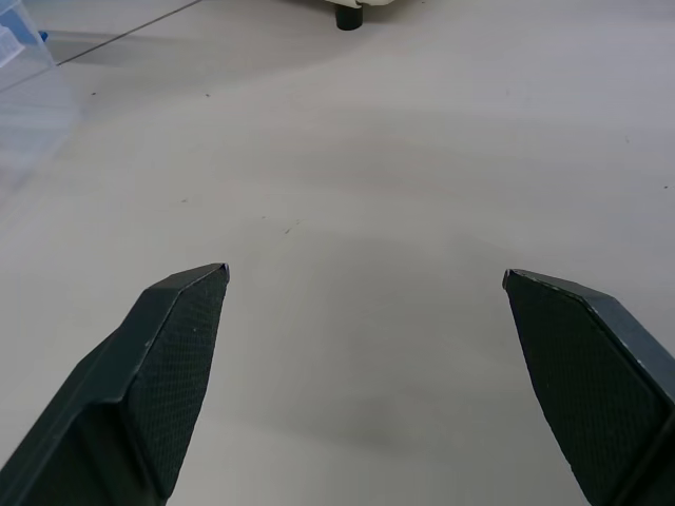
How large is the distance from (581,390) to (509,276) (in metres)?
0.034

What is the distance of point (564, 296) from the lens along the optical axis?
0.253 ft

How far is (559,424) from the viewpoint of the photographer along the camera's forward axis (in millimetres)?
76

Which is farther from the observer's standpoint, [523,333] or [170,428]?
[523,333]

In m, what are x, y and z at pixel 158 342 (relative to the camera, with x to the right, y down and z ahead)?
(-0.028, 0.014, 0.064)

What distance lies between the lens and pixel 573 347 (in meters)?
0.073

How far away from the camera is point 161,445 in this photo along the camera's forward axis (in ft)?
0.211

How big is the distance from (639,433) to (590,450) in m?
0.011

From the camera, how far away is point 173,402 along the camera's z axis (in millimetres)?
68

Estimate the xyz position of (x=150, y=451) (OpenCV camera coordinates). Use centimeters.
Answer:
(-2.8, 2.9, 6.1)

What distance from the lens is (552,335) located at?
0.264 feet

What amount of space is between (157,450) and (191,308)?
0.97 inches

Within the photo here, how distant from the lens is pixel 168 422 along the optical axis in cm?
6.6

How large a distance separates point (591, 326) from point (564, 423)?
1.9 centimetres

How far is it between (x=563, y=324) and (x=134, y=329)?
0.075m

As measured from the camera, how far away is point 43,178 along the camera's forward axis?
239 millimetres

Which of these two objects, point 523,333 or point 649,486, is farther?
point 523,333

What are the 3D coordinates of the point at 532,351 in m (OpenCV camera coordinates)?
(0.041, 0.021, 0.087)

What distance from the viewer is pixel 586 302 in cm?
7.2
